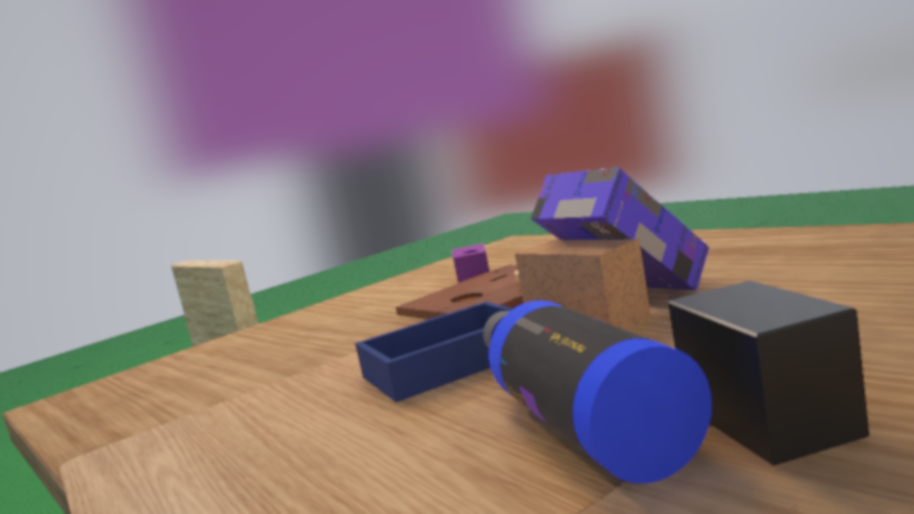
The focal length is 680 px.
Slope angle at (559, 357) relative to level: 43 deg
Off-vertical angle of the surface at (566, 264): 0 deg
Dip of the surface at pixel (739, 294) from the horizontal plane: 0 deg
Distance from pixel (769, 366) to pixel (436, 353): 9.2 inches
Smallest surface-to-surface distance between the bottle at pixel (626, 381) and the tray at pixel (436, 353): 0.9 inches
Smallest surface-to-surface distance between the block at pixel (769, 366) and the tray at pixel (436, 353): 6.0 inches
